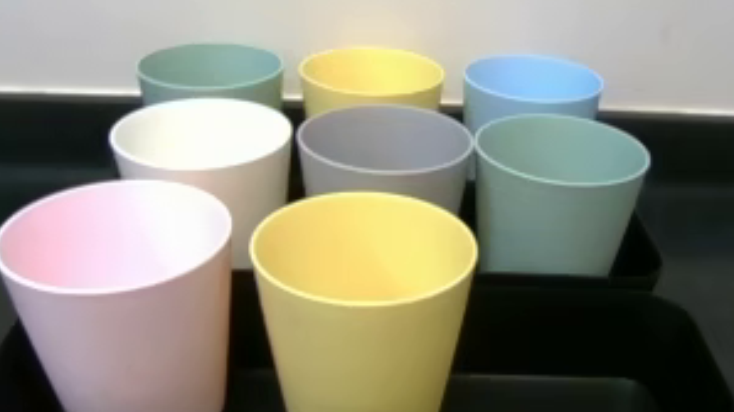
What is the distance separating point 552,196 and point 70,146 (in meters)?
0.318

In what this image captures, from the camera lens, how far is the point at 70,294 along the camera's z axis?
24.2 centimetres

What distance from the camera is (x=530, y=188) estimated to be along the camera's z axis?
1.053ft

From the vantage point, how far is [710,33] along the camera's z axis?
476 millimetres

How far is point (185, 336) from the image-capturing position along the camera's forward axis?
26.9 cm

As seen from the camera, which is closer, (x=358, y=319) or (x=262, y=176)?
(x=358, y=319)

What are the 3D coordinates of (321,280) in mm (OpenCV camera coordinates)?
(-16, 27, 291)

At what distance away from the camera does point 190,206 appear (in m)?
0.302

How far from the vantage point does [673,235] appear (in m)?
0.457

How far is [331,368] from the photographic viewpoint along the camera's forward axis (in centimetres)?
25.1

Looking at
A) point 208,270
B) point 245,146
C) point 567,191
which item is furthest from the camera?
point 245,146

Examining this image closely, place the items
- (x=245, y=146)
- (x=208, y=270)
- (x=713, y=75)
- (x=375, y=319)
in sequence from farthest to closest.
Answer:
(x=713, y=75) → (x=245, y=146) → (x=208, y=270) → (x=375, y=319)

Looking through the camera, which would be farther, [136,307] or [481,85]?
[481,85]

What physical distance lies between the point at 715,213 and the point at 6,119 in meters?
0.435

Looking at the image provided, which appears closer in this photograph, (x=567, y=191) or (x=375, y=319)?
(x=375, y=319)

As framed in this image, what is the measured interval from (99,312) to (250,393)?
10.3 centimetres

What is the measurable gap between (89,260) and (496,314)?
0.524 feet

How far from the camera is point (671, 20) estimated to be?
473 mm

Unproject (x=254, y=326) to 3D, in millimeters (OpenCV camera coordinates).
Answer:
(-46, 51, 335)

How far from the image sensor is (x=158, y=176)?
325mm

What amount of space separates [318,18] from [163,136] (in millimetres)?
146

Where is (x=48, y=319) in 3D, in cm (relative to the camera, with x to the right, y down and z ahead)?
(-9.7, 3.5, 25.0)

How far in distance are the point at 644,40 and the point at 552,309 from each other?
22.5 centimetres
